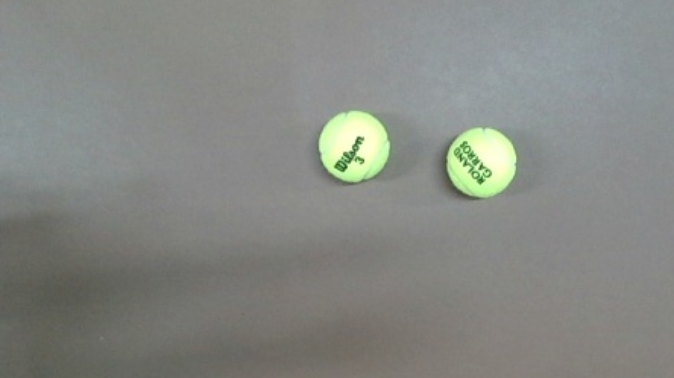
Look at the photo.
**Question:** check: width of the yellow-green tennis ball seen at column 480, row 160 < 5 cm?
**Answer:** no

